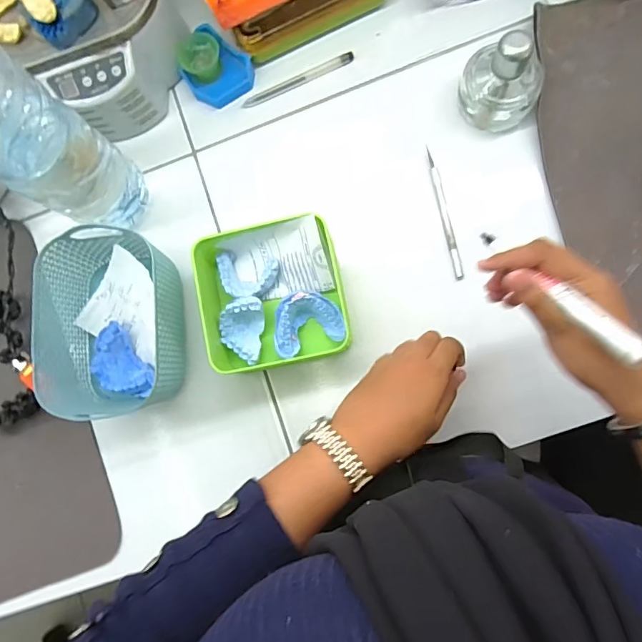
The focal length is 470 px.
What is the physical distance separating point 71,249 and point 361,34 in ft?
1.218

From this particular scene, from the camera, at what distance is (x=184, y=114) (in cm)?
52.0

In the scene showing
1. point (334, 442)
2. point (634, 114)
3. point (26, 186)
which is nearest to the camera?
point (334, 442)

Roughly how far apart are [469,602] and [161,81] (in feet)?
1.754

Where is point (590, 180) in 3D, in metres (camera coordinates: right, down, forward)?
(0.263, -0.137, 0.461)

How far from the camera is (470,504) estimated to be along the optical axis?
22.0 cm

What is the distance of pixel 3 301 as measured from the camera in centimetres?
49.4

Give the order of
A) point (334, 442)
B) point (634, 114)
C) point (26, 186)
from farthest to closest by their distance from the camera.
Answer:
point (634, 114) → point (26, 186) → point (334, 442)

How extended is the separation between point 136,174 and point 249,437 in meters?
0.299

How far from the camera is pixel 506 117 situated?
1.512 ft

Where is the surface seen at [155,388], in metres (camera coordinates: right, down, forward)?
(-0.145, 0.059, 0.414)

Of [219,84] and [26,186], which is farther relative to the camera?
[219,84]

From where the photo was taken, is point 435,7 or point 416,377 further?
point 435,7

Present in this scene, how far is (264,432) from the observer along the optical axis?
48.9 cm

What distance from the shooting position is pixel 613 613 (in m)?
0.155

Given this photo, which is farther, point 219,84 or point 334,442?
point 219,84

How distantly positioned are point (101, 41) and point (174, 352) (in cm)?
30.6

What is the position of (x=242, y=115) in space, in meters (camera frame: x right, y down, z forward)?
(-0.086, -0.225, 0.516)

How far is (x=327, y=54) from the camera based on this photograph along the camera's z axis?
50.3 cm

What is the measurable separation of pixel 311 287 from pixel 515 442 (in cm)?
24.9

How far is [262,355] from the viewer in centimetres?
46.7

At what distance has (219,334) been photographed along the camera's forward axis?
46.3 centimetres

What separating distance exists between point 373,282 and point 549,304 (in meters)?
0.202
